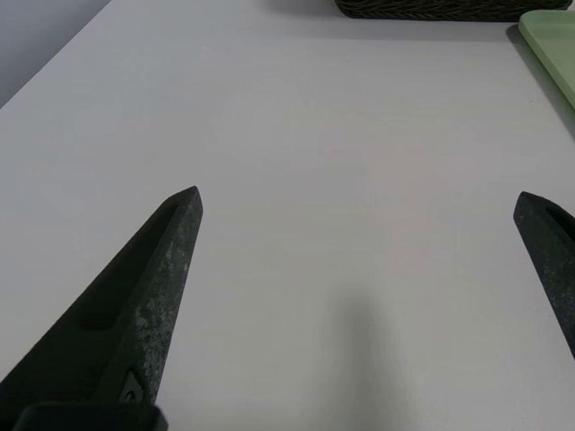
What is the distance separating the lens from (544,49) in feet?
1.12

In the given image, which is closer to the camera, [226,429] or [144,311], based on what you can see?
[144,311]

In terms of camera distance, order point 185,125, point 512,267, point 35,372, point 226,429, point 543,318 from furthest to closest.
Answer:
point 185,125, point 512,267, point 543,318, point 226,429, point 35,372

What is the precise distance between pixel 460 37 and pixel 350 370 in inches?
13.64

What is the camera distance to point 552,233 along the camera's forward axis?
0.322 ft

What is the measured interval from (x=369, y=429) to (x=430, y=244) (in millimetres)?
98

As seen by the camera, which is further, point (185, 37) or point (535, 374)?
point (185, 37)

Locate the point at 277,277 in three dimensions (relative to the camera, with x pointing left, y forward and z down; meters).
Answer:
(0.004, 0.206, 0.030)

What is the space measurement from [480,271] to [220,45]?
30.3 centimetres

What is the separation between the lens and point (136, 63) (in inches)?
14.58

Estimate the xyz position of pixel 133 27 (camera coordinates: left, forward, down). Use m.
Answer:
(0.149, 0.424, -0.184)

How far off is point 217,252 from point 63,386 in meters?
0.15

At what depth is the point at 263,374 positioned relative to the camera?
17.3 cm

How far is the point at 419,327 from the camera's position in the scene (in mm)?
182

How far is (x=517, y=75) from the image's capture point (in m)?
0.33

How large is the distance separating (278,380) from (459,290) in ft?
0.30

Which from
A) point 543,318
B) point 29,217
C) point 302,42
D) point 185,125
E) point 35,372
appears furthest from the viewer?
point 302,42

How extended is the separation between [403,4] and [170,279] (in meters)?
0.40

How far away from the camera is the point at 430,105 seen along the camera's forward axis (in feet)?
1.00

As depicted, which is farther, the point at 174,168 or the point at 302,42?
the point at 302,42

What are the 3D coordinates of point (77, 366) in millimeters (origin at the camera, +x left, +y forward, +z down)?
(33, 70, 24)

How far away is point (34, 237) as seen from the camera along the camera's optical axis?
0.767ft

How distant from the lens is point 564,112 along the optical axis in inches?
11.51
